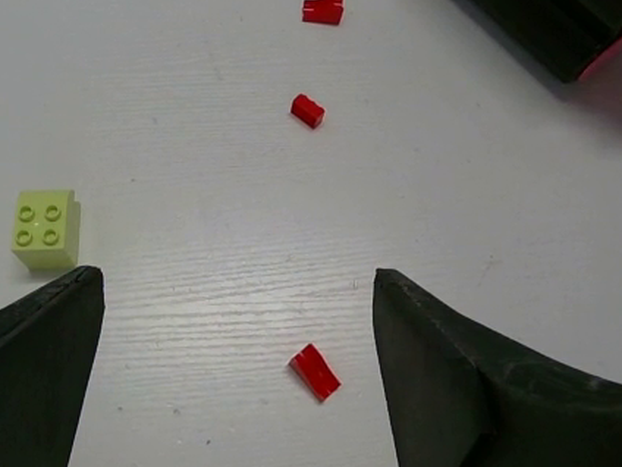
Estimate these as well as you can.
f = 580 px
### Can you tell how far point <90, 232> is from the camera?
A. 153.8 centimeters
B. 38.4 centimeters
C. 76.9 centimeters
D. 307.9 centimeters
B.

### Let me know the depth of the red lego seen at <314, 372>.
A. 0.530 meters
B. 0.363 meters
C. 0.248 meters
B.

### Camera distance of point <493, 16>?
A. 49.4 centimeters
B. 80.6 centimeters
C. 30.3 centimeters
A.

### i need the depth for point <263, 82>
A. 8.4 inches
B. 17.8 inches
B.

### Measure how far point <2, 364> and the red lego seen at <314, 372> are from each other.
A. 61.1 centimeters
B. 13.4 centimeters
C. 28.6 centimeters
C.

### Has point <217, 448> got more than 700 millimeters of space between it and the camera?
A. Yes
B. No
B.

